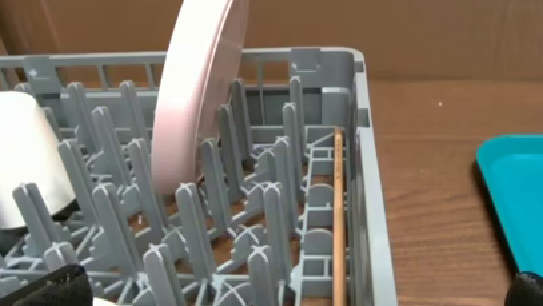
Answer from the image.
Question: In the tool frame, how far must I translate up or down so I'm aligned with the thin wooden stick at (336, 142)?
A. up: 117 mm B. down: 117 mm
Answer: B.

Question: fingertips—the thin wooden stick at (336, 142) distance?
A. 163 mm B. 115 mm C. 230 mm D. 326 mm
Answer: D.

